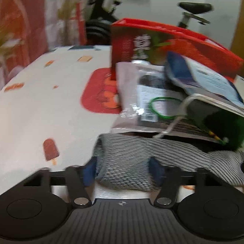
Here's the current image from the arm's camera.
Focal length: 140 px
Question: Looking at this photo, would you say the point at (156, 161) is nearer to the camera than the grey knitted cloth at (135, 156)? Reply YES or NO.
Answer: YES

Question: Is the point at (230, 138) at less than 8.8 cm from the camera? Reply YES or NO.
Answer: NO

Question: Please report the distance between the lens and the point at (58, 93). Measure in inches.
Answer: 10 in

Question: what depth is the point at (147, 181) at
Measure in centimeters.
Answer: 13 cm

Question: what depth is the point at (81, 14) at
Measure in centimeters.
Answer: 62 cm

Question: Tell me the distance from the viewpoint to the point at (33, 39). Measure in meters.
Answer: 0.35 m

